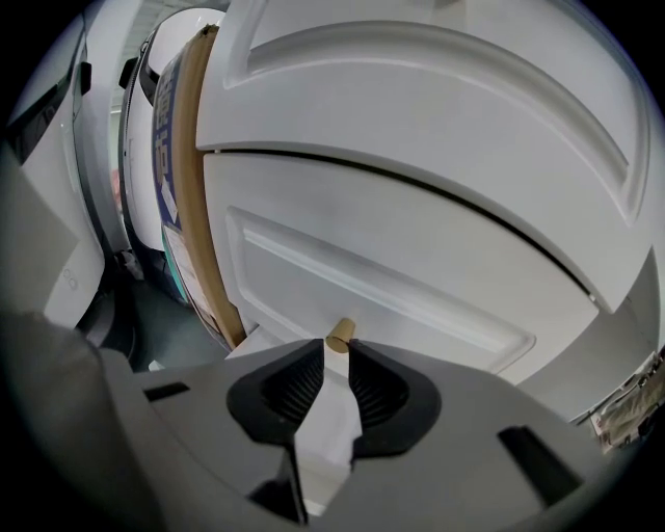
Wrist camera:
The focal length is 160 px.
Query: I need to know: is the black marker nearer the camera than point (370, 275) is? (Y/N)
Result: can't see any black marker
Query: Find the real distance, not the image one, between point (442, 381) and point (369, 197). Answer in centimeters.
Result: 9.0 centimeters
Query: Find the small brass knob and give the pixel.
Result: (340, 335)
